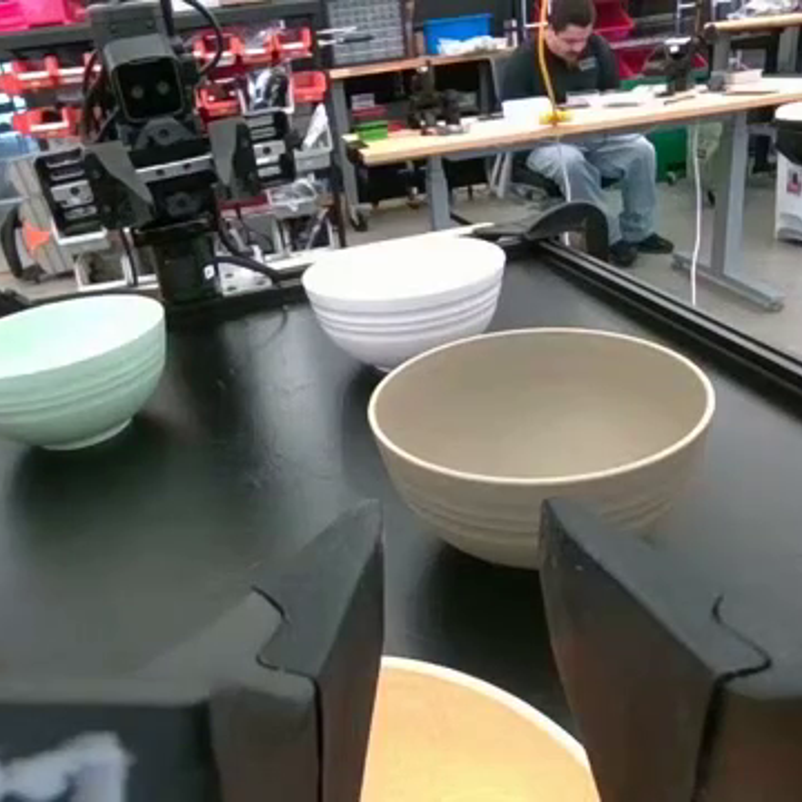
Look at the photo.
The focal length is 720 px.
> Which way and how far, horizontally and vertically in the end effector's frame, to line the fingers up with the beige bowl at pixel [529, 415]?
right: 64 mm, down: 87 mm
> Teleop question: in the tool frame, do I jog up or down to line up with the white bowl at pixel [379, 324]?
down
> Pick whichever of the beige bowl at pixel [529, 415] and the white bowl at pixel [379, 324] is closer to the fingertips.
beige bowl
